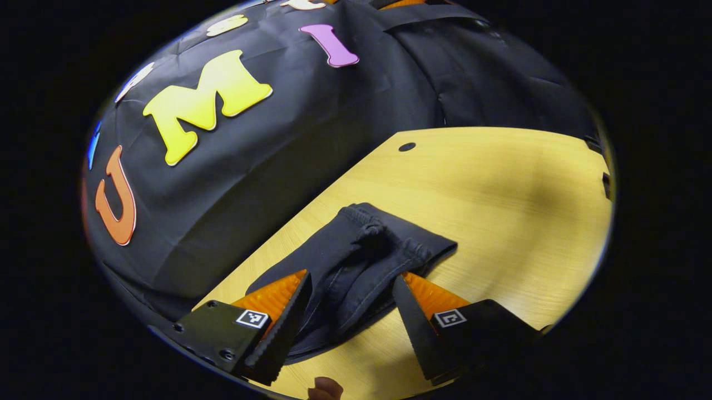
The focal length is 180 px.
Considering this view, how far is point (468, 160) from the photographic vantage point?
31.3 centimetres

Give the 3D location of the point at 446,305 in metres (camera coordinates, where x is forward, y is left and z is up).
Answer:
(0.077, -0.053, -0.067)

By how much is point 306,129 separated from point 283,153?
4.21 inches

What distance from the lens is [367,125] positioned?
23.18 inches

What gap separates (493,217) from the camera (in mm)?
188

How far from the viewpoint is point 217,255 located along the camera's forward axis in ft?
1.291

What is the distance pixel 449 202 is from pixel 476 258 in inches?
4.73

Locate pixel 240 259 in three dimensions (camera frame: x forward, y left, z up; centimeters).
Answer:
(43.9, 35.0, -19.5)

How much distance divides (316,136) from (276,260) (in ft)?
1.335

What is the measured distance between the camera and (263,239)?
473 millimetres

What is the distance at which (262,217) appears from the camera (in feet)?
1.512

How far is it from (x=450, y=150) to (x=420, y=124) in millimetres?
460

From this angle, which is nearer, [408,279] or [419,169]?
[408,279]

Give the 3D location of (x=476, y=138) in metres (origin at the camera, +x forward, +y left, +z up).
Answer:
(0.360, -0.322, 0.195)

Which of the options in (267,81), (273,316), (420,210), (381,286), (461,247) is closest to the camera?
(273,316)

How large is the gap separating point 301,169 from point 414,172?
12.40 inches

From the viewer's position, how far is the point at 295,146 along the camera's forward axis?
18.46 inches

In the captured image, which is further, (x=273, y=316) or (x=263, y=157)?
(x=263, y=157)

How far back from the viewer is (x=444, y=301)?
81 millimetres

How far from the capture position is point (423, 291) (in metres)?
0.098

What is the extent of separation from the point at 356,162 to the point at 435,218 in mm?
416

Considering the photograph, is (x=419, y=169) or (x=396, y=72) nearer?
(x=419, y=169)

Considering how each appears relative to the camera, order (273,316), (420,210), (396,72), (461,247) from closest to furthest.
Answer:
(273,316) → (461,247) → (420,210) → (396,72)
